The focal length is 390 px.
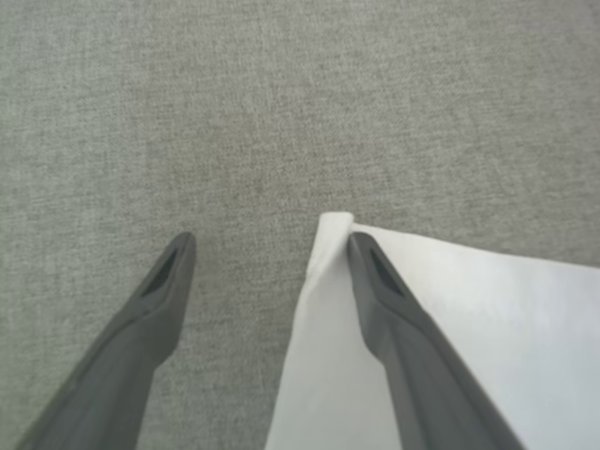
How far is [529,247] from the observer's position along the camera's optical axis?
9.7 centimetres

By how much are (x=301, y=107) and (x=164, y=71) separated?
0.135 ft

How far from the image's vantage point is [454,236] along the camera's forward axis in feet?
0.318

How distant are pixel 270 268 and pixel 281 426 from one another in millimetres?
36

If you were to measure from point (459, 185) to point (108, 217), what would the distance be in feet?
0.295

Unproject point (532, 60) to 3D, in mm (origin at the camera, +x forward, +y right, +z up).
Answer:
(108, 64, 46)

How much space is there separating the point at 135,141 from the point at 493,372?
0.108 metres

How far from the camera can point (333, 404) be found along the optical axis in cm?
9.2

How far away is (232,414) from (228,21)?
0.106m

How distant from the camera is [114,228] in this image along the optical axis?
0.315ft

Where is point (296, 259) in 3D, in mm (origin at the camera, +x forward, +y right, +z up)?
(95, -1, -8)

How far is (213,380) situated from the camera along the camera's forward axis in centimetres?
9.1

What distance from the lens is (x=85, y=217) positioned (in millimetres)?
97

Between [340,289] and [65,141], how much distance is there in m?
0.084

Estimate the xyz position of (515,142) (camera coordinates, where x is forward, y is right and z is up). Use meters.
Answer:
(0.102, 0.055, 0.021)

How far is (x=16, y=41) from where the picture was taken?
10.8cm

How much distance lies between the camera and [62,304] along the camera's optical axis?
0.093 metres

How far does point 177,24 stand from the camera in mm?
110
